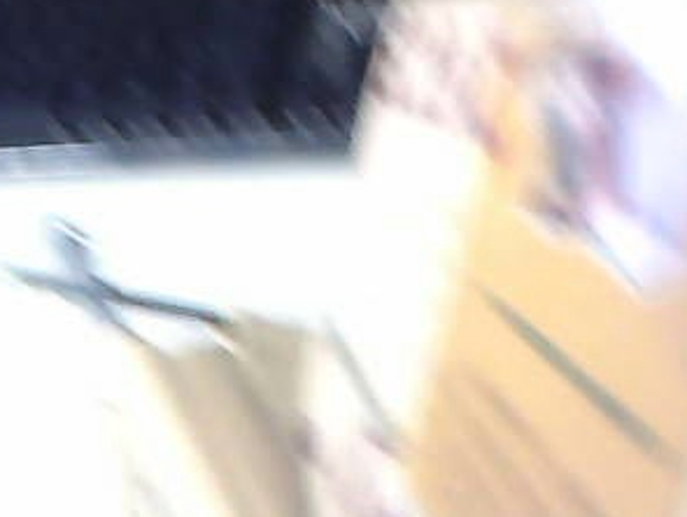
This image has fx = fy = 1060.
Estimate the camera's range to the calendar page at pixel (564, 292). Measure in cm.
It's 36.2 centimetres away.
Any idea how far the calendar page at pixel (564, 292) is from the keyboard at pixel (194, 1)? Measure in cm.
Looks like 19.8 centimetres.
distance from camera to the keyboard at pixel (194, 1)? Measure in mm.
Estimated at 439 millimetres.
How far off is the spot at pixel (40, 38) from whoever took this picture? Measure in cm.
That's 46.3 centimetres.
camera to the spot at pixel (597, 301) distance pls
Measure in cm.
It's about 35.6 centimetres away.
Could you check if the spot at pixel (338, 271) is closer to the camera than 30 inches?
yes
